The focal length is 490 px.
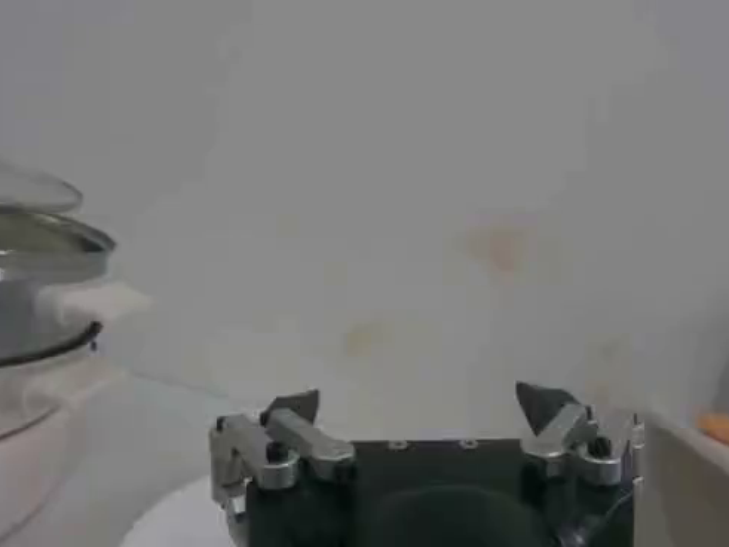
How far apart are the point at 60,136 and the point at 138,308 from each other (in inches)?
17.19

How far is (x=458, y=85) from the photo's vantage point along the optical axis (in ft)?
2.184

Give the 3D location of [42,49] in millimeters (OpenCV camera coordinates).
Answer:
(-425, -296, 670)

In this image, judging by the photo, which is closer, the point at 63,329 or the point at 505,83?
the point at 63,329

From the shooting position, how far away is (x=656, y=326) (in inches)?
27.58

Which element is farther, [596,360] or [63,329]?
[596,360]

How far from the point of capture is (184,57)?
668mm

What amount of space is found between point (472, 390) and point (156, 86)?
0.616m

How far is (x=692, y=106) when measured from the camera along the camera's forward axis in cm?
66.2

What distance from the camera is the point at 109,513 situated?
42.6 cm

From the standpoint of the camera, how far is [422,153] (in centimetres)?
67.8

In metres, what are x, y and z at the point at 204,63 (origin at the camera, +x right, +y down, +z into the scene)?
(-0.215, -0.283, 0.668)

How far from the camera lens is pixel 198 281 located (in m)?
0.703

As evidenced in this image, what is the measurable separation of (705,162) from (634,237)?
5.86 inches

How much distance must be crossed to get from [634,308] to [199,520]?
635 mm

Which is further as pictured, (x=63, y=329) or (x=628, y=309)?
(x=628, y=309)

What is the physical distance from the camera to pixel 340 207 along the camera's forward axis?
689 millimetres

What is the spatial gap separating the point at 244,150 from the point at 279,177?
60mm

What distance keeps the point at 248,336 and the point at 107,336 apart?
19.8 centimetres

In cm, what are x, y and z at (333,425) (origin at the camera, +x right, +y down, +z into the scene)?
(-4.5, 22.5, 72.0)

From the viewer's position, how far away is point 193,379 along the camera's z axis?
0.715 m
